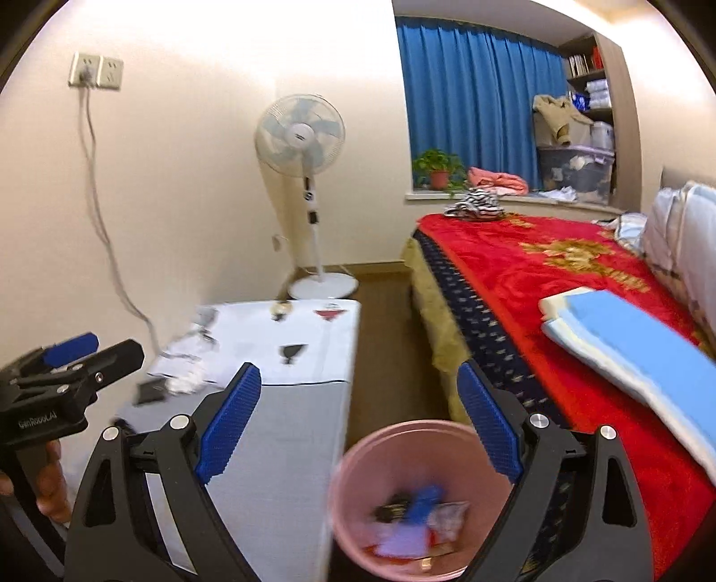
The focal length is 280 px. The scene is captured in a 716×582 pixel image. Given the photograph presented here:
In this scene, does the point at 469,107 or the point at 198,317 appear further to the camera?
the point at 469,107

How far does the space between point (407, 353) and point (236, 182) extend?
99.5 centimetres

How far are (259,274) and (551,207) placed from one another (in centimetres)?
191.3

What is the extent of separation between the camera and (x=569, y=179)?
5.165 feet

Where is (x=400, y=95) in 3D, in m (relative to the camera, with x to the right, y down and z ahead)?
(0.250, -1.178, 1.313)

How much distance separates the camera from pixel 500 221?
3.089 feet

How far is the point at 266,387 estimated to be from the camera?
1.502 ft

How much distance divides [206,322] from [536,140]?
2702mm

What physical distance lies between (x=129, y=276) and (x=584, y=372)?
821mm

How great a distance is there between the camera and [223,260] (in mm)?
903

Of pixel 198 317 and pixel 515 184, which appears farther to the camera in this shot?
pixel 515 184

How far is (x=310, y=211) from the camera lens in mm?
1416

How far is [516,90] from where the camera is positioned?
1625 mm

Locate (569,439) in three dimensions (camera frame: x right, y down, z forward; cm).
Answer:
(6.4, 4.4, 5.6)

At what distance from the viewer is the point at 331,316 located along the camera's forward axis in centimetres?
66.4

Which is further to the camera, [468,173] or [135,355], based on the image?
[468,173]

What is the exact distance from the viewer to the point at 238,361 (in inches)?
20.86

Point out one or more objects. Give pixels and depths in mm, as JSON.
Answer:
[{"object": "pink bin", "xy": [415, 501], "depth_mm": 386}, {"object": "white fan", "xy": [307, 176], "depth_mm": 1329}, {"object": "bed", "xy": [559, 286], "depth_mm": 413}]
